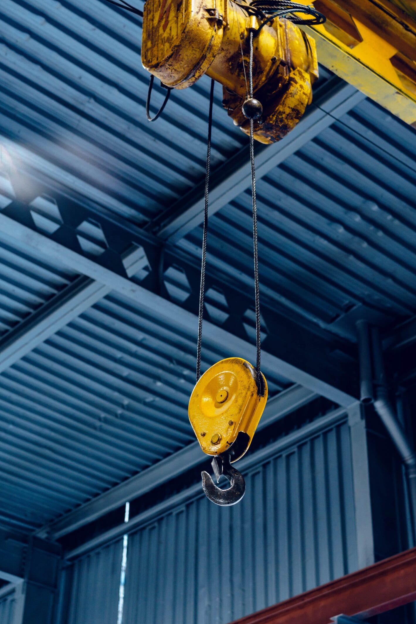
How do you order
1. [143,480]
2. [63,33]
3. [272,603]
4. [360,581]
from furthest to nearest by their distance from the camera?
1. [143,480]
2. [272,603]
3. [63,33]
4. [360,581]

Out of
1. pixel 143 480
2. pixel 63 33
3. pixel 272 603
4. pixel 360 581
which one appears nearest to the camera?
pixel 360 581

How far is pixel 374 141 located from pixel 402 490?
140 inches

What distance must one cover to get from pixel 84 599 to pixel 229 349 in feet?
16.1

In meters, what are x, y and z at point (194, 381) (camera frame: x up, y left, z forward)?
(-0.81, 0.15, 10.93)

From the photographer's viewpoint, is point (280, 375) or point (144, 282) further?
point (280, 375)

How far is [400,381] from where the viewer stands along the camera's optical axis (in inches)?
387

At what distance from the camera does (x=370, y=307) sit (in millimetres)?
9813

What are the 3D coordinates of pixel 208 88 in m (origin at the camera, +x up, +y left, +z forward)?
(1.86, -0.01, 7.72)

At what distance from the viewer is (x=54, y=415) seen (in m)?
11.6

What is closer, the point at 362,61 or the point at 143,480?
the point at 362,61

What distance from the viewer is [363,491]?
30.2ft

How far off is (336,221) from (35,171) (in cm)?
287

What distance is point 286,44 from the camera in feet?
15.3

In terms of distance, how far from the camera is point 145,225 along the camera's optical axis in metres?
9.10

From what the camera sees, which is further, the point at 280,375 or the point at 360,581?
the point at 280,375

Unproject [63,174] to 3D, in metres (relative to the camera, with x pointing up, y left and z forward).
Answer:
(1.26, 1.33, 8.54)

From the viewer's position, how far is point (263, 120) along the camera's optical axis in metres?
4.65

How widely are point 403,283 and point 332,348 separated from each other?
1.14 m

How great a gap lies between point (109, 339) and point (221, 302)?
180 cm

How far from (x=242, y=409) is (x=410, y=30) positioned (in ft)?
10.7

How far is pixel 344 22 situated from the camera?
228 inches

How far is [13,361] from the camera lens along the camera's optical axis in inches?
407
